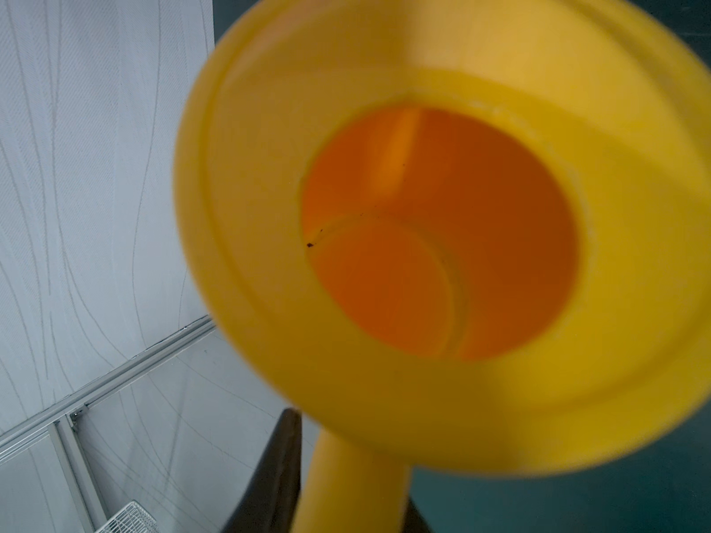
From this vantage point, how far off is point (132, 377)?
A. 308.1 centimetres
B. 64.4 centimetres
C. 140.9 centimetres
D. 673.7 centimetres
B. 64.4 centimetres
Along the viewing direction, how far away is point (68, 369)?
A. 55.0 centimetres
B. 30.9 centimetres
A. 55.0 centimetres
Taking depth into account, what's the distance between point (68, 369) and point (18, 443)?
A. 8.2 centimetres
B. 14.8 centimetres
B. 14.8 centimetres
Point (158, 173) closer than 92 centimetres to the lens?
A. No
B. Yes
B. Yes
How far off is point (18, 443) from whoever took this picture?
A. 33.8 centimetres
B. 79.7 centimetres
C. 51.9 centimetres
C. 51.9 centimetres
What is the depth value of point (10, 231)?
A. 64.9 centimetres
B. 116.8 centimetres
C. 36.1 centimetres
C. 36.1 centimetres
